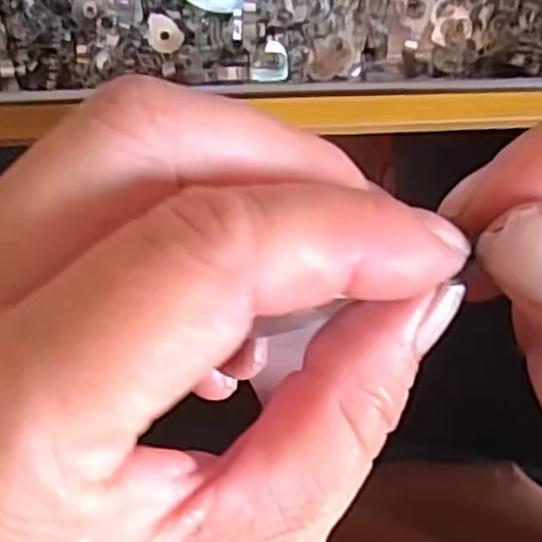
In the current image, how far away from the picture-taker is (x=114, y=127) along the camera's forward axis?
99 mm

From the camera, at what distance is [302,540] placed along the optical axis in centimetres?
11.5

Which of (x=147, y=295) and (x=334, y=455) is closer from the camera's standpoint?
(x=147, y=295)

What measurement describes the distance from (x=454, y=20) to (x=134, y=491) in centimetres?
19.2

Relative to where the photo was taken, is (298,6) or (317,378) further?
(298,6)

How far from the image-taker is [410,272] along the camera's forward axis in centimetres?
10.7

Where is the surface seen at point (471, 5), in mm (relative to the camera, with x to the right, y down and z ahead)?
(63, -83, 238)

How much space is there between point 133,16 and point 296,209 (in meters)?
0.16

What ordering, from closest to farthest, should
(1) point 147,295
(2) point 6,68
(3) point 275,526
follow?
(1) point 147,295
(3) point 275,526
(2) point 6,68

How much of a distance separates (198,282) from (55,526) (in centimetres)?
3.3

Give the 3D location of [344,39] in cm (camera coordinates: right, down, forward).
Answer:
(2.3, -7.4, 24.0)

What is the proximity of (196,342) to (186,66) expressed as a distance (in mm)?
162

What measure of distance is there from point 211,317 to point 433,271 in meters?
0.04

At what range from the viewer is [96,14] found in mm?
233

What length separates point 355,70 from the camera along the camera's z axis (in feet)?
0.79

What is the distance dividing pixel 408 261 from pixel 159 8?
0.16 meters

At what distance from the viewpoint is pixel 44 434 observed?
0.09 metres

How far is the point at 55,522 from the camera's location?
0.09 meters

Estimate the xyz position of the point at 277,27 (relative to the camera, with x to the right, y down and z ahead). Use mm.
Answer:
(2, -77, 237)

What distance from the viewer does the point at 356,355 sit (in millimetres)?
116

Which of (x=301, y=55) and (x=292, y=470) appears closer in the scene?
(x=292, y=470)

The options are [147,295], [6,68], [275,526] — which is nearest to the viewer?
[147,295]

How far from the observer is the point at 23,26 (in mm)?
233
